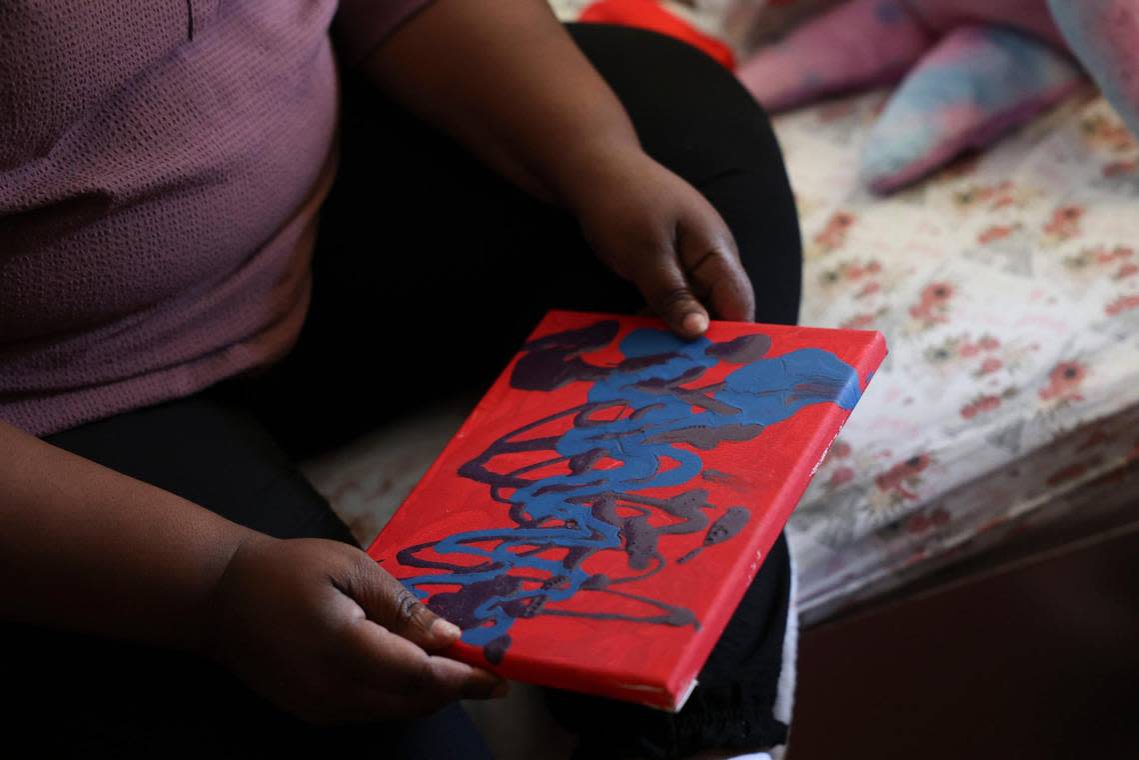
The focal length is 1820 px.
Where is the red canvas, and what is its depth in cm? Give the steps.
Position in the image: (619, 493)
Endpoints: (447, 617), (879, 334)
Size in the image = sqrt((879 - 447)^2 + (617 - 334)^2) = 516 px
Physical size: about 26.0 cm
Depth = focal length * physical size / size in the image = 1820 * 26.0 / 516 = 91.7 cm
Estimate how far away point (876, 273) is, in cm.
126.4
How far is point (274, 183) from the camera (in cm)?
103.3
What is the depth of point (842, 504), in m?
1.144
